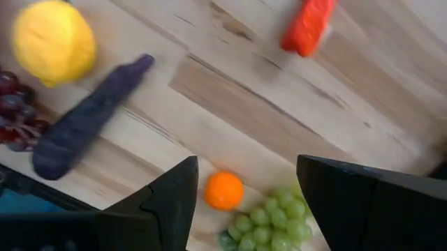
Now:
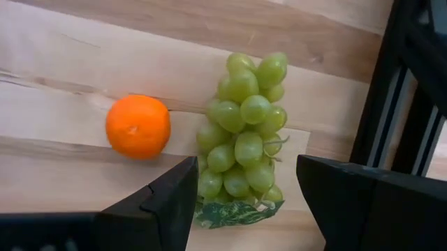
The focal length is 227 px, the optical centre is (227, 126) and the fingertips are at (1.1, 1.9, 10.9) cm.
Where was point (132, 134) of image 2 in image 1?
[221, 201]
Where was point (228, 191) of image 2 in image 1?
out of view
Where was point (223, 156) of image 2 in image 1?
[264, 233]
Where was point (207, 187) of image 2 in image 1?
[247, 246]
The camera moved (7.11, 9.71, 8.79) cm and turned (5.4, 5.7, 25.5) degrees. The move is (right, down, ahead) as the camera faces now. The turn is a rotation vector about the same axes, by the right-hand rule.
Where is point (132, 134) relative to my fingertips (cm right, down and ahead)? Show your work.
In image 1: (221, 201)
Lens distortion: small
Without the rotation = (221, 201) rotated by (-5.4, -5.7, -25.5) degrees = (237, 225)
Shift in x = 237 - 132 = 105 px
Pixels from centre = 237 - 227 = 10 px
Depth = (focal length * move right - pixels from centre * move ahead) / shift = (227 * 7.11 - 10 * 8.79) / 105 = (1613.97 - 87.9) / 105 = 1526.07 / 105 = 14.5 cm
Right of the camera = (x - centre x) * depth / focal length = (132 - 227) * 14.5 / 227 = -6.1 cm
Down from the camera = (y - centre y) * depth / focal length = (134 - 126) * 14.5 / 227 = 0.5 cm
From the fingertips = (right, down, depth) - fingertips = (-6.1, 0.5, 14.5) - (1.1, 1.9, 10.9) = (-7.2, -1.4, 3.6) cm
Between the fingers? no
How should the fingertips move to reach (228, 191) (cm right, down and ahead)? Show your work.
In image 1: out of view, so can't triangulate
Depth ≈ 15.6 cm
Right of the camera = (x - centre x) * depth / focal length = (228 - 227) * 15.6 / 227 = 0.1 cm
Down from the camera = (y - centre y) * depth / focal length = (191 - 126) * 15.6 / 227 = 4.5 cm
From the fingertips = (right, down, depth) - fingertips = (0.1, 4.5, 15.6) - (1.1, 1.9, 10.9) = (-1.0, 2.6, 4.7) cm
Between the fingers? no
